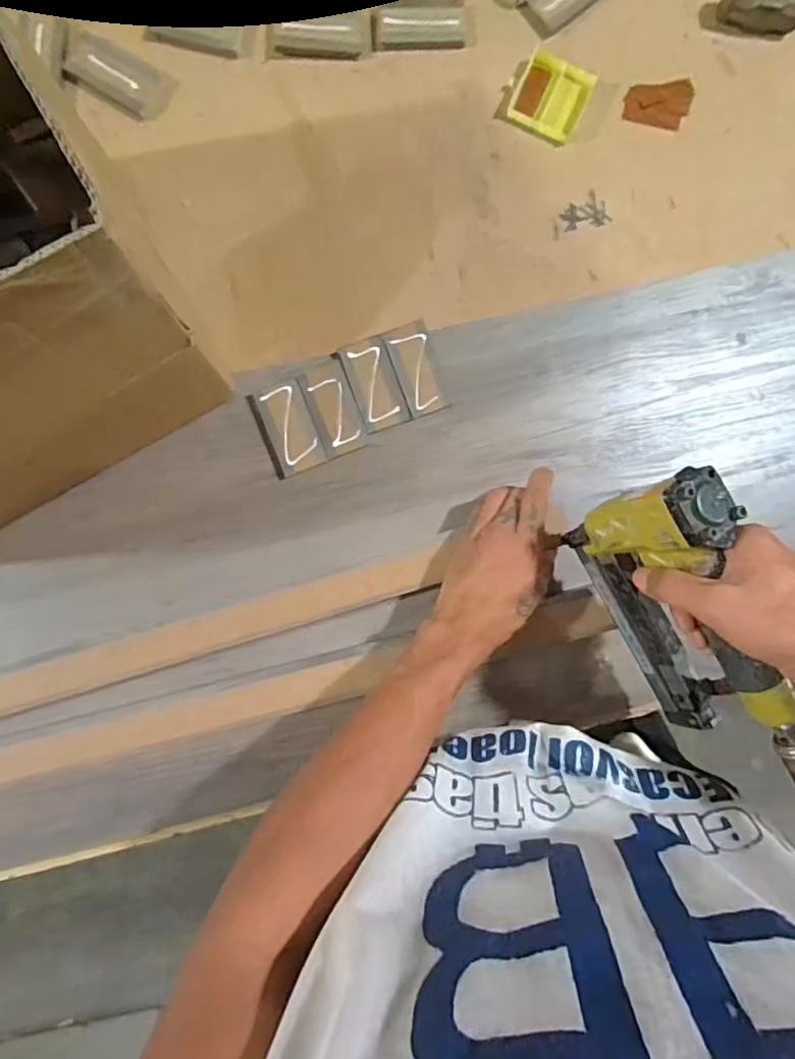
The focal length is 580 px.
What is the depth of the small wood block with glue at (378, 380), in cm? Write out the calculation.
Opposite edges: (359, 343), (390, 427)
Actual size: about 7.9 cm
Size in pixels = sqrt((390 - 359)^2 + (427 - 343)^2) = 90 px
Depth = focal length * actual size / size in pixels = 580 * 7.9 / 90 = 50.9 cm
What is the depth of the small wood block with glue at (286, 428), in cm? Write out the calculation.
Opposite edges: (269, 384), (305, 470)
Actual size: about 8.1 cm
Size in pixels = sqrt((305 - 269)^2 + (470 - 384)^2) = 93 px
Depth = focal length * actual size / size in pixels = 580 * 8.1 / 93 = 50.5 cm
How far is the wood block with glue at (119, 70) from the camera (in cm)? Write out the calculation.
Opposite edges: (66, 47), (168, 105)
Actual size: about 10.3 cm
Size in pixels = sqrt((168 - 66)^2 + (105 - 47)^2) = 117 px
Depth = focal length * actual size / size in pixels = 580 * 10.3 / 117 = 51.1 cm
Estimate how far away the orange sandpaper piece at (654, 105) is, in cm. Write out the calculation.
Opposite edges: (623, 103), (692, 103)
Actual size: about 6.5 cm
Size in pixels = 692 - 623 = 69 px
Depth = focal length * actual size / size in pixels = 580 * 6.5 / 69 = 54.6 cm
